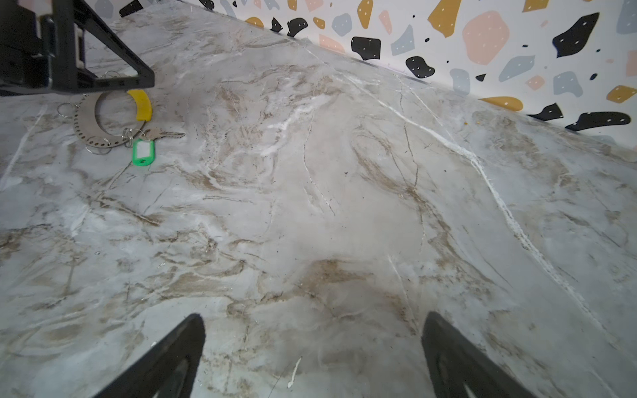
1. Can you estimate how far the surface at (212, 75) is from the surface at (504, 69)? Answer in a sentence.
The distance of the surface at (504, 69) from the surface at (212, 75) is about 44.4 centimeters.
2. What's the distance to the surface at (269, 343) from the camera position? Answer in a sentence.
The surface at (269, 343) sits 17.3 centimeters from the camera.
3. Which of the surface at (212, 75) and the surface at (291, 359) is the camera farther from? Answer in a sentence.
Comparing the surface at (212, 75) with the surface at (291, 359), the object at greater depth is the surface at (212, 75).
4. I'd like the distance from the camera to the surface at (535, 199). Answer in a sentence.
The surface at (535, 199) appears at a camera distance of 24.4 centimeters.
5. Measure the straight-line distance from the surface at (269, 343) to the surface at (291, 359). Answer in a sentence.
Taking depth into account, the surface at (269, 343) and the surface at (291, 359) are 2.0 centimeters apart.
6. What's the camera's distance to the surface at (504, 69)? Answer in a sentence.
The image puts the surface at (504, 69) at a depth of 32.6 centimeters.
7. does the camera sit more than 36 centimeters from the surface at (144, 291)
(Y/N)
N
